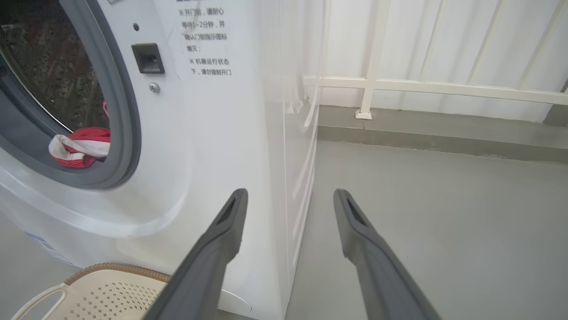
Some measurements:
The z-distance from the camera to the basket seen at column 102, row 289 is 41.5 cm.
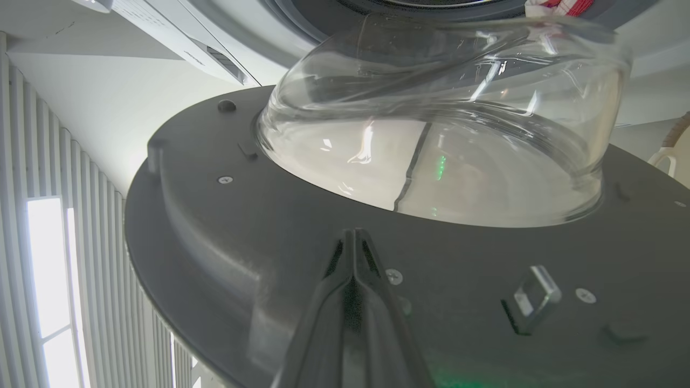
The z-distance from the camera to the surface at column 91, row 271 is 130.0 cm.
